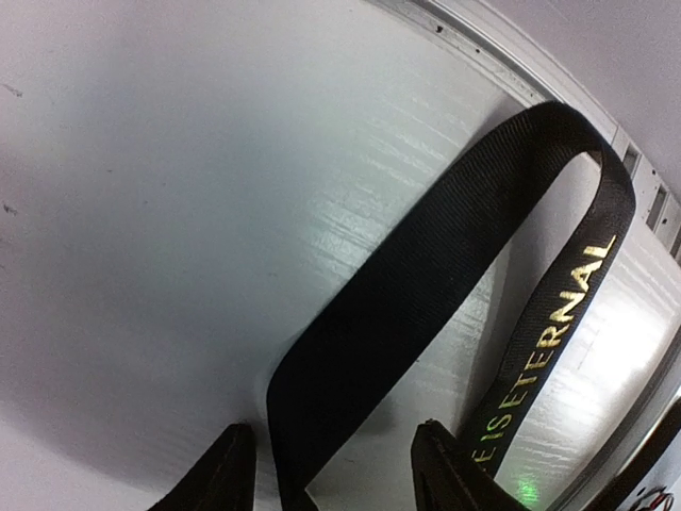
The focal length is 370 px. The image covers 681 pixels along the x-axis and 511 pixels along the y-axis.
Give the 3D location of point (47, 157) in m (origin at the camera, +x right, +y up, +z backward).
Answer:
(-0.070, 0.024, -0.069)

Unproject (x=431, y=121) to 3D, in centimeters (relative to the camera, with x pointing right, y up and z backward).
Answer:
(2.3, 3.1, -7.8)

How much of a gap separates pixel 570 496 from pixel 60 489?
9.01 inches

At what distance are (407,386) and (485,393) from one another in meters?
0.03

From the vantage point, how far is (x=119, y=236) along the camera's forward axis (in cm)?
7.7

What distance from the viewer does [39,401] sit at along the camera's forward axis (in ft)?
0.28

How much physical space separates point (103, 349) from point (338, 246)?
0.07 m

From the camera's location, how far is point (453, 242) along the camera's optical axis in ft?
0.28

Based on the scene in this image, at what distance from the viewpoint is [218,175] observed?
0.08 m

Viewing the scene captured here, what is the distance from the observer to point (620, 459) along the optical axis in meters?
0.12

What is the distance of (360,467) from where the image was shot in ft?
0.34

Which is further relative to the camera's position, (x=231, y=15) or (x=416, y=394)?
(x=416, y=394)

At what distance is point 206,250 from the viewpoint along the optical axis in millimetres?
80

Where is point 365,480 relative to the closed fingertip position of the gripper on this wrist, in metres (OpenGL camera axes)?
(0.009, -0.023, -0.012)

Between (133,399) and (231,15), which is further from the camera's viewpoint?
(133,399)

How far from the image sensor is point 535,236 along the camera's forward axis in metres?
0.09

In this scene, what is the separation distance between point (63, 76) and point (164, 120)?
0.104 ft

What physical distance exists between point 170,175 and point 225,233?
18 mm

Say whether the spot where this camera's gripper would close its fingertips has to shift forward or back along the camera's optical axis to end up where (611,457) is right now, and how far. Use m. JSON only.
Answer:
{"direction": "forward", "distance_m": 0.027}

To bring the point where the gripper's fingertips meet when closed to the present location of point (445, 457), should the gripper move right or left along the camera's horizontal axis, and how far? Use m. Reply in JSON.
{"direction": "right", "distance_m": 0.023}

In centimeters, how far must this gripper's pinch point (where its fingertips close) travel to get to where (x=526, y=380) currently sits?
5.7

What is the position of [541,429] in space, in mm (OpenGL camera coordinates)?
(77, -64, -111)

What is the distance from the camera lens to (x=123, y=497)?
9.9 centimetres

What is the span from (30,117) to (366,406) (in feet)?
0.38
